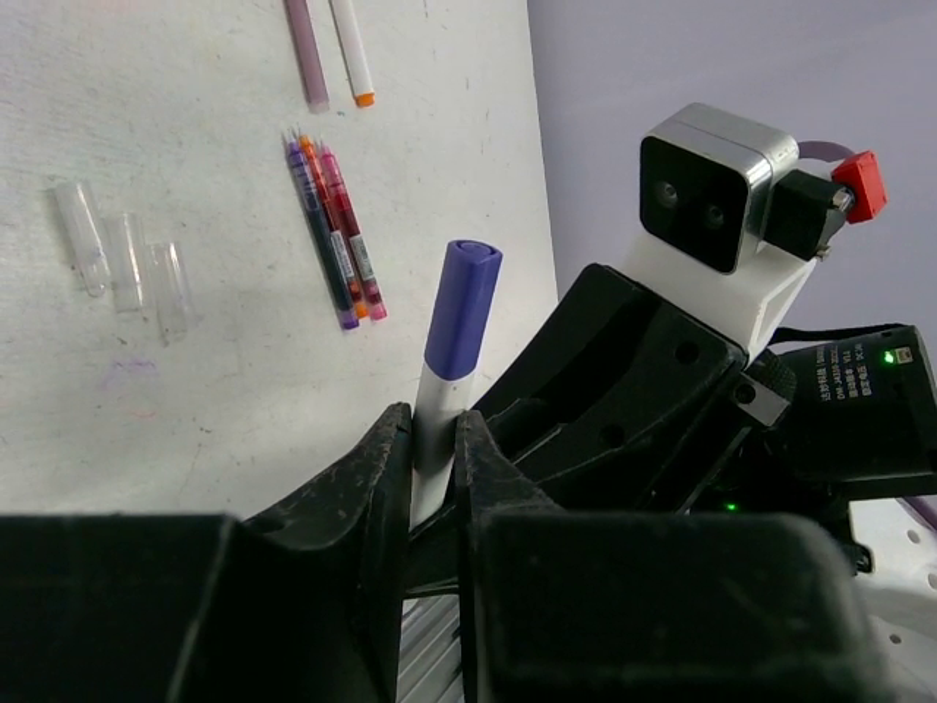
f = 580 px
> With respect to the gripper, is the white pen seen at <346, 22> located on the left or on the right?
left
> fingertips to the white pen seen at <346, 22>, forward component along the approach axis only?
337 millimeters
